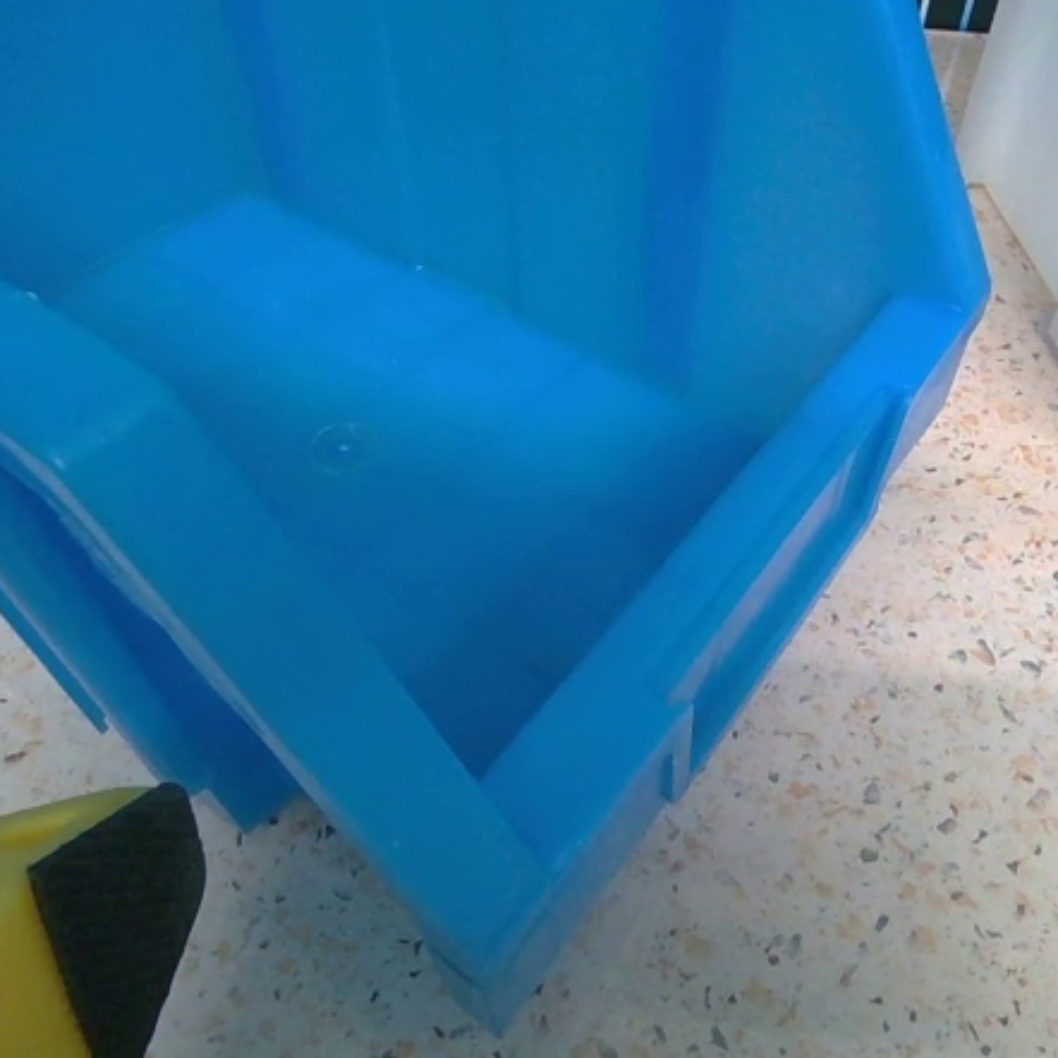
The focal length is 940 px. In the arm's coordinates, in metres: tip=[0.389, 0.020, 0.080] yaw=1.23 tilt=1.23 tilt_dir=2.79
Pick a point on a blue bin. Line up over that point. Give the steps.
Blue bin: pixel (415, 341)
Spot straight below the gripper: (620, 1027)
Offset right in the picture ≈ -0.058 m
Offset up in the picture ≈ 0.159 m
Picture right, in the arm's axes = (cos(yaw), sin(yaw)) = (cos(1.23), sin(1.23)) = (0.334, 0.942)
Picture up, in the arm's axes = (-sin(yaw), cos(yaw)) = (-0.942, 0.334)
Move = offset right × picture right + offset up × picture up = -0.058 × (0.334, 0.942) + 0.159 × (-0.942, 0.334) = (-0.169, -0.002) m
New position = tip + move = (0.389, 0.020) + (-0.169, -0.002) = (0.220, 0.018) m
Distance to move = √((-0.169)² + (-0.002)²) = 0.169 m
Lined up before moving (within 0.02 m)? 0.169 ≥ 0.02, so no
